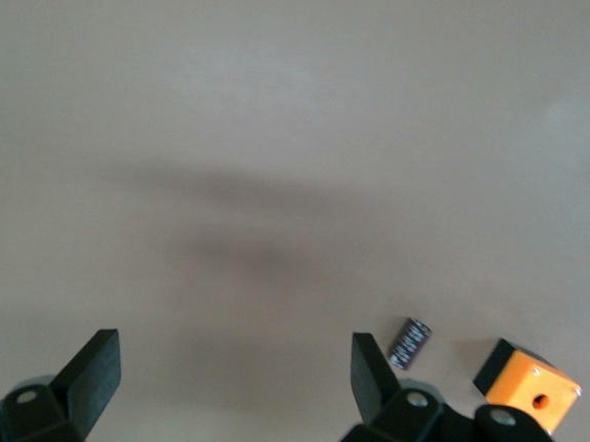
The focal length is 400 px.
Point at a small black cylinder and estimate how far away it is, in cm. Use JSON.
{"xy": [408, 342], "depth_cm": 50.6}
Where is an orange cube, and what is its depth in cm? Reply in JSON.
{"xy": [528, 390], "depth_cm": 47.7}
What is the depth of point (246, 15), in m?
0.452
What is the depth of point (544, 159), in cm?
49.1
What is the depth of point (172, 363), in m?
0.527
